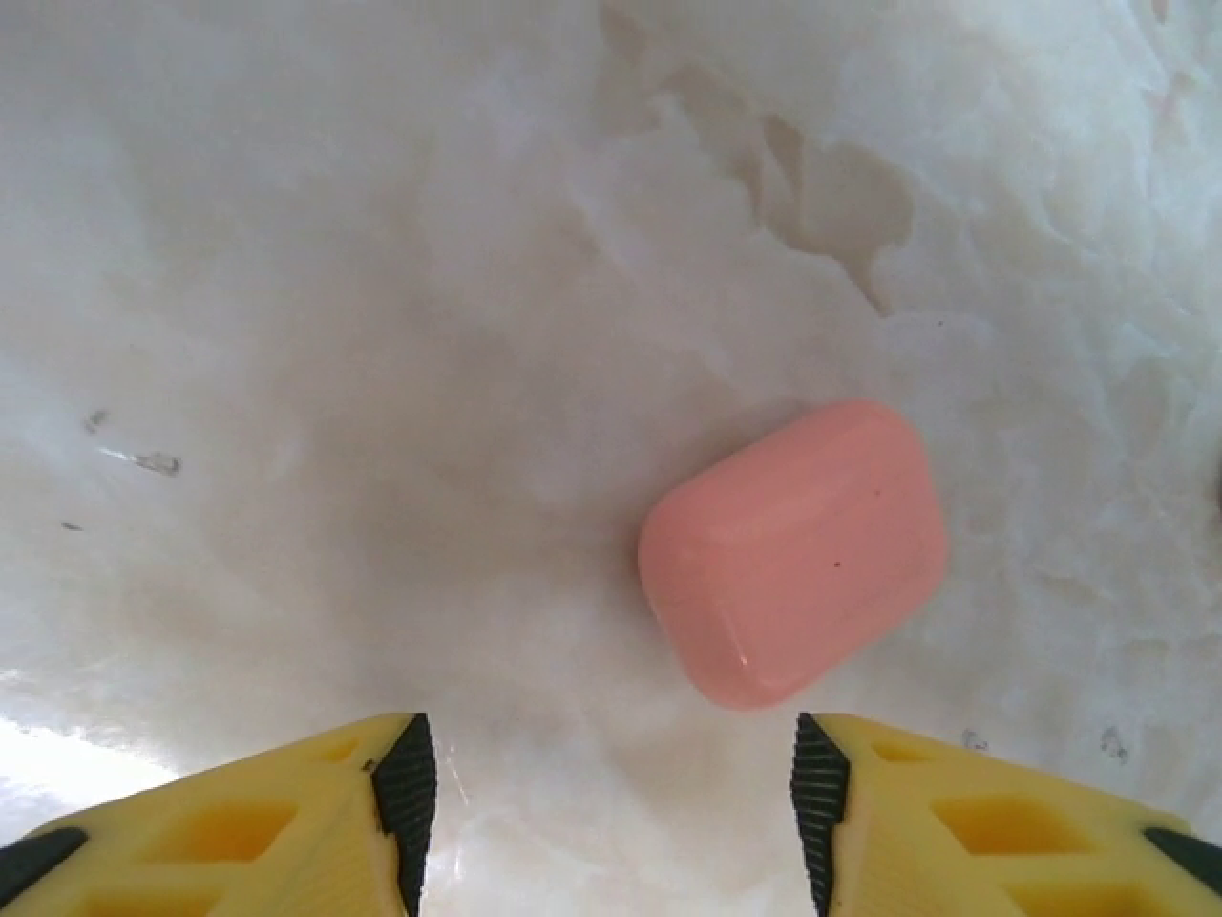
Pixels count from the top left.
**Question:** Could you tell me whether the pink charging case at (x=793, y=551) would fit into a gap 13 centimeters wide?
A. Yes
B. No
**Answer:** A

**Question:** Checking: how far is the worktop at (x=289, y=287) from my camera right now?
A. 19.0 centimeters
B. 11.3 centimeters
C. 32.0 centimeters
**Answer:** B

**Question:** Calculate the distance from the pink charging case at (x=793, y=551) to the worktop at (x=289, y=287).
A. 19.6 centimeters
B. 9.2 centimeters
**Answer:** B

